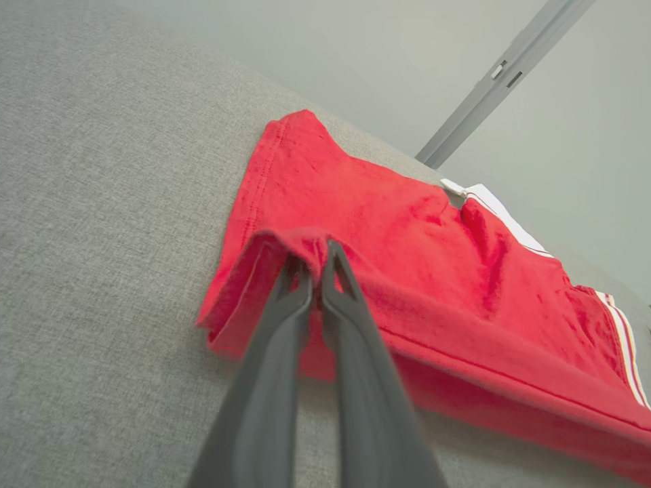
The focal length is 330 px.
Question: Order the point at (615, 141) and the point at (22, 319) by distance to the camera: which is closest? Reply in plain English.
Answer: The point at (22, 319) sits closer.

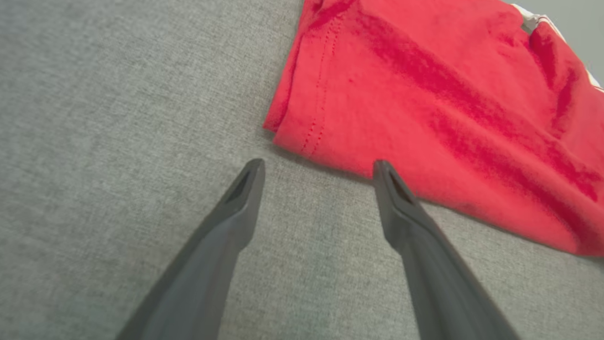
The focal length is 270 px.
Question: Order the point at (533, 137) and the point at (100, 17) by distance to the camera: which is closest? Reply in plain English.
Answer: The point at (100, 17) sits closer.

